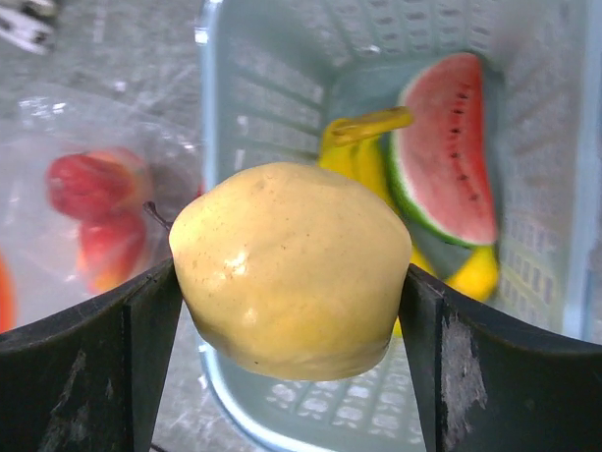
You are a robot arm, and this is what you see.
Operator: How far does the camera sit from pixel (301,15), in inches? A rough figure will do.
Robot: 10 in
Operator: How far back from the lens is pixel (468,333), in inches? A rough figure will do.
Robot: 3 in
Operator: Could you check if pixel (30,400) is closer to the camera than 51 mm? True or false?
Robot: false
